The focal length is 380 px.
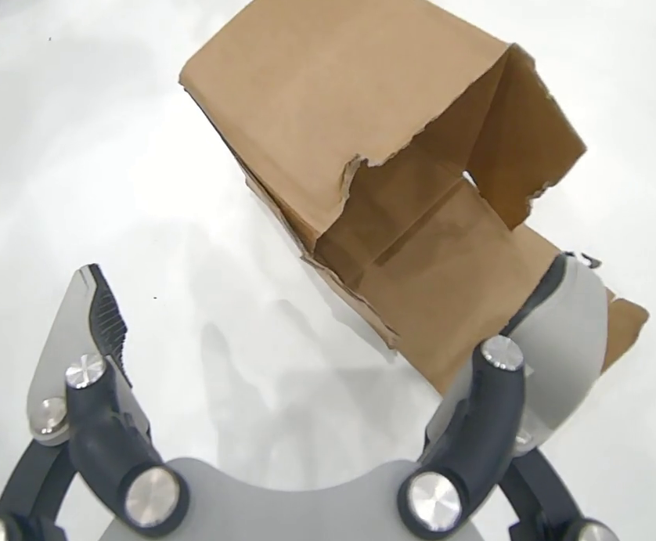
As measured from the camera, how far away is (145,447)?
70 mm

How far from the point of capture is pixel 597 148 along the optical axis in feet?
0.573

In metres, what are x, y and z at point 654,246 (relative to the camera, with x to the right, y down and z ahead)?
(0.141, -0.010, 0.161)

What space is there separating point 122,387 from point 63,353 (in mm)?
20

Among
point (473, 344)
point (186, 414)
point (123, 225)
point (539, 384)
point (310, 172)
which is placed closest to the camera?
point (539, 384)

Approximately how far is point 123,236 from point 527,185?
218mm

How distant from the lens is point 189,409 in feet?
0.622

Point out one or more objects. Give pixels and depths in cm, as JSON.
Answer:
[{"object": "carton", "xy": [329, 79], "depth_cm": 11.5}]

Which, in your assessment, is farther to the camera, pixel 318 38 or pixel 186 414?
pixel 186 414

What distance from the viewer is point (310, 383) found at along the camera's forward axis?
0.180 meters

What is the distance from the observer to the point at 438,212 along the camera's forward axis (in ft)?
0.589

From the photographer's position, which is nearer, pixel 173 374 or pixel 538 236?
pixel 538 236

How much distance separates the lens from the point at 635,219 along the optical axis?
16.5cm

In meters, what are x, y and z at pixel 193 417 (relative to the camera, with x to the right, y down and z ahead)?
(-0.069, 0.074, 0.188)

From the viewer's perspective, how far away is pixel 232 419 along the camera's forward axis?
18.4cm

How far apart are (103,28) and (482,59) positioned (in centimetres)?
30.8

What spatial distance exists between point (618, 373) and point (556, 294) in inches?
3.94

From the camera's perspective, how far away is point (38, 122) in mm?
259
